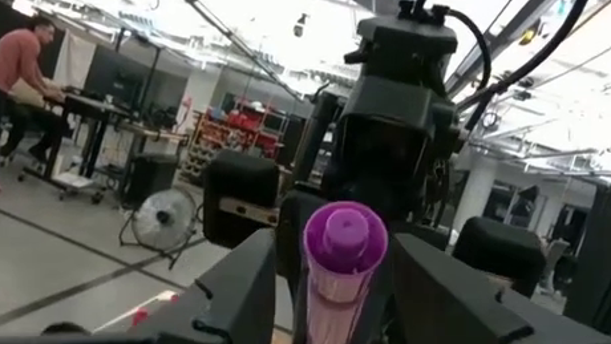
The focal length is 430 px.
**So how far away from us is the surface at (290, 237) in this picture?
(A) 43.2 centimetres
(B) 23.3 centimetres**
B

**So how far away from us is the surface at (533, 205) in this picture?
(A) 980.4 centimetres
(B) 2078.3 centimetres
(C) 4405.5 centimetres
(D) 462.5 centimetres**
D

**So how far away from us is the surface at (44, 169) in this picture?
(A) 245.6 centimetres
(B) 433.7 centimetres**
B

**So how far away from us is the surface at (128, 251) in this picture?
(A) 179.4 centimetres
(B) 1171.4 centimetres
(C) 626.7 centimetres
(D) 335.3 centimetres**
D

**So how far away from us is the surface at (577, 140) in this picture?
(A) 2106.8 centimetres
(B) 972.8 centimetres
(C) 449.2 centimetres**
C

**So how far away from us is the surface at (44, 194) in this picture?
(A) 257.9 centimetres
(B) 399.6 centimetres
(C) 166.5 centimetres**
B

